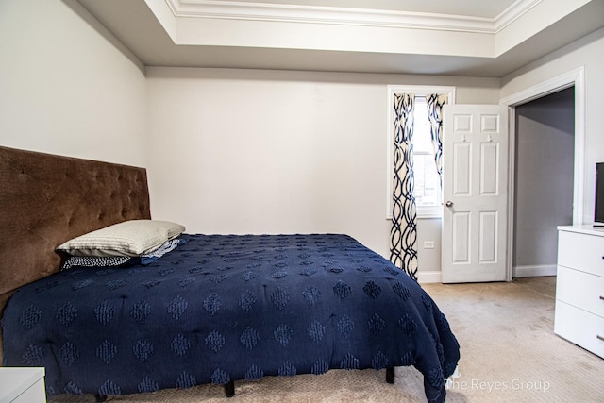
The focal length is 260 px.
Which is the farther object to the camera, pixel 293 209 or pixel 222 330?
pixel 293 209

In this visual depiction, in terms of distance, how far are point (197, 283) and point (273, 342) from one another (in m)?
0.48

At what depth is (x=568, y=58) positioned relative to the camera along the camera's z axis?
96.6 inches

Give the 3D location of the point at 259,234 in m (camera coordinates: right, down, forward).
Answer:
(-0.50, 0.39, 2.99)

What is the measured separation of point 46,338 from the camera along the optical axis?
113 cm

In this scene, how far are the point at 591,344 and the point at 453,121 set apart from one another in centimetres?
236

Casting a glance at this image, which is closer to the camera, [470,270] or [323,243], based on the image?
[323,243]

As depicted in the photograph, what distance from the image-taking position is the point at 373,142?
312 cm

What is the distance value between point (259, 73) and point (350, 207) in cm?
190

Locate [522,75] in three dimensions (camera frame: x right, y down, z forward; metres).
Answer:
(2.55, -1.45, 2.96)

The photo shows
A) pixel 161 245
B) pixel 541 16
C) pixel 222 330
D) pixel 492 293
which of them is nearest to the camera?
pixel 222 330

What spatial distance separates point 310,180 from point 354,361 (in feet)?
6.83

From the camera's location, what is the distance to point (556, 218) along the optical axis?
3418mm

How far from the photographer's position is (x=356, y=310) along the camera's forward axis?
4.15 feet

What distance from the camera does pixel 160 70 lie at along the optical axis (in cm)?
288

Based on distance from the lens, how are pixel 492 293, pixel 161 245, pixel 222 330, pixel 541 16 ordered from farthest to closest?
1. pixel 492 293
2. pixel 541 16
3. pixel 161 245
4. pixel 222 330

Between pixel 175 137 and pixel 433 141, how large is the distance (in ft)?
10.1

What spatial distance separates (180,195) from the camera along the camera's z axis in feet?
9.62

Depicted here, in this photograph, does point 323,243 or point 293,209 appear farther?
point 293,209

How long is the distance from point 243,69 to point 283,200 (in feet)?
5.18

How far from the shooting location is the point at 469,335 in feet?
6.63

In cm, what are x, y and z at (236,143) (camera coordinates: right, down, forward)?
(-76, -67, 296)

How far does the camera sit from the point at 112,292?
1.23 metres
